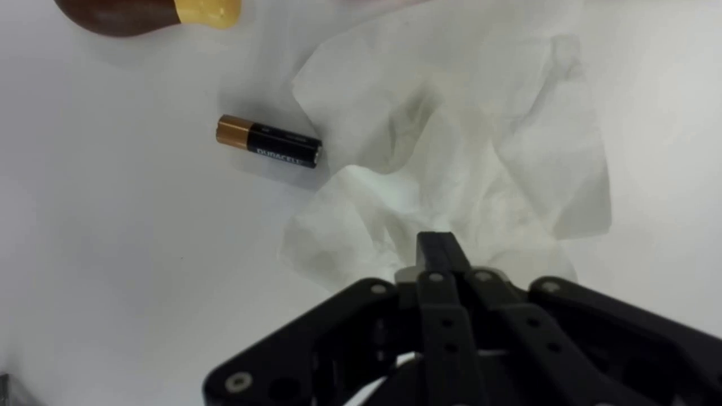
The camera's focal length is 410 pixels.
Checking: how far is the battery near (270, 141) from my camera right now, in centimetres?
18.3

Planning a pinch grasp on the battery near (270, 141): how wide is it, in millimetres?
14

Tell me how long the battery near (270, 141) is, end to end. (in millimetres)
48

